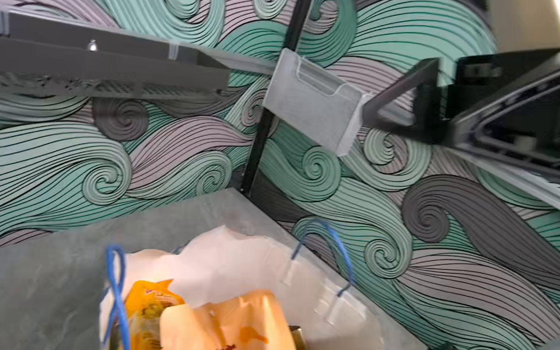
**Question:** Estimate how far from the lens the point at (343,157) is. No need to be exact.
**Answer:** 0.89 m

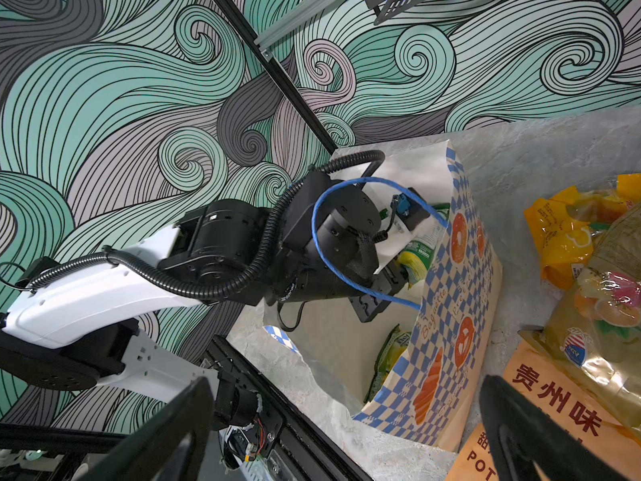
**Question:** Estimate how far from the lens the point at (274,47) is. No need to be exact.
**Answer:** 0.81 m

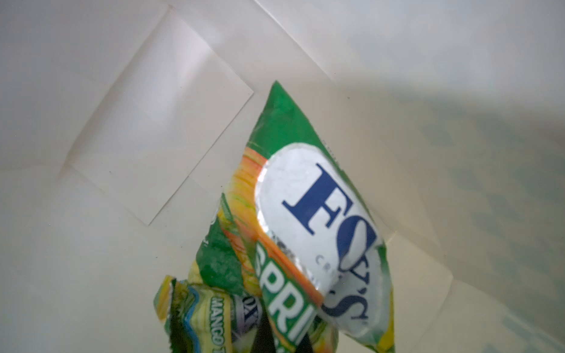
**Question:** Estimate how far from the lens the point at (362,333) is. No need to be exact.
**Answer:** 0.09 m

